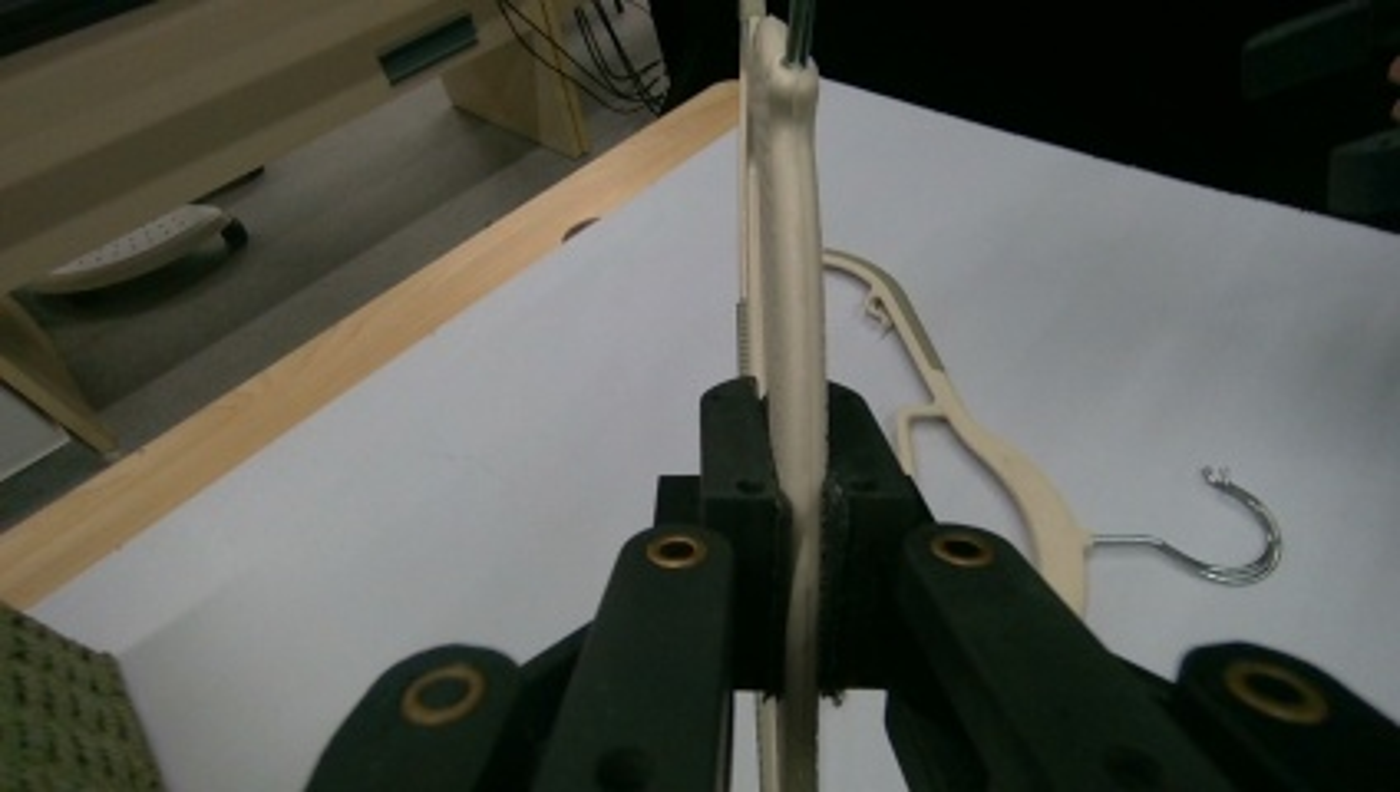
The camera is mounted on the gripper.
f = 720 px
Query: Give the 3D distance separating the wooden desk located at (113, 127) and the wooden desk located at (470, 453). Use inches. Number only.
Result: 45.4
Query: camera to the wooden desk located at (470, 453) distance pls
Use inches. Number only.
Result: 15.3
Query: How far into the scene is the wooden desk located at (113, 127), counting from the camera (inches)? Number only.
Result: 43.4
